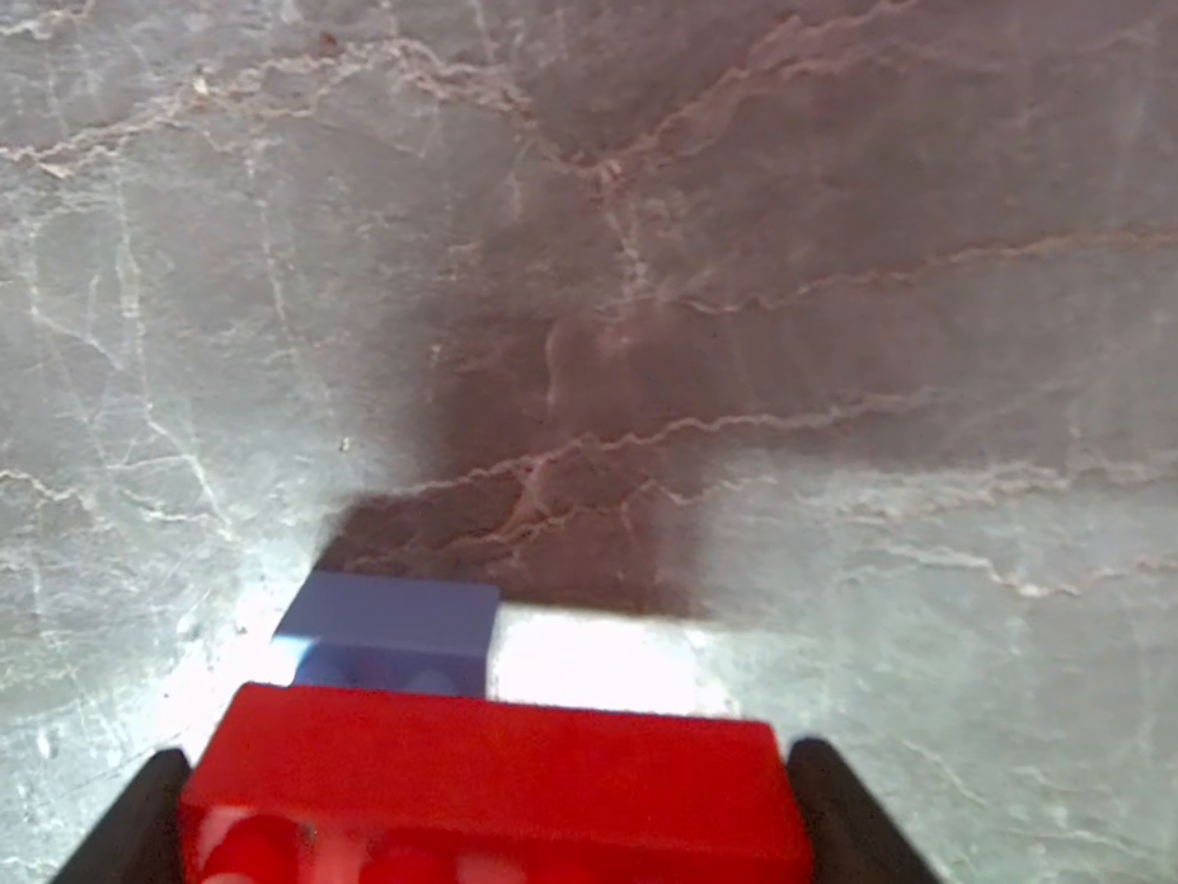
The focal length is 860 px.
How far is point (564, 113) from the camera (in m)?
0.124
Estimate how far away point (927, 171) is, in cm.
12.0
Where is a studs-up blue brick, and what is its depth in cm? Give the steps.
Location: (369, 631)
Endpoints: (279, 625), (491, 641)
Size in the image = √((491 - 279)² + (641 - 625)²) = 213 px
Real size ≈ 3.1 cm
Depth = focal length · real size / size in the image = 860 · 3.1 / 213 = 12.5 cm
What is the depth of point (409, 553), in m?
0.138
